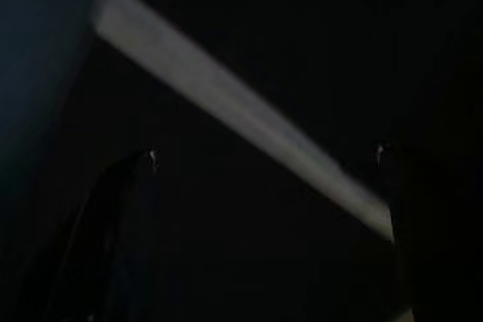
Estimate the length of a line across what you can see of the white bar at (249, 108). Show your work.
Real size ≈ 5.0 cm
Opposite edges: (232, 130), (259, 96)
Size in the image = √((259 − 232)² + (130 − 96)²) = 43 px
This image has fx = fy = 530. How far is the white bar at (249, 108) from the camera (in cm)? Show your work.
Depth = focal length × real size ÷ size in the image = 530 × 5.0 ÷ 43 = 61.6 cm
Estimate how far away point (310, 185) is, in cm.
66.7
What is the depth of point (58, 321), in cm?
6.6
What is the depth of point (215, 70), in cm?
57.2
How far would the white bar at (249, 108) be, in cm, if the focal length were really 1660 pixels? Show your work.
Depth = focal length × real size ÷ size in the image = 1660 × 5.0 ÷ 43 = 193.0 cm
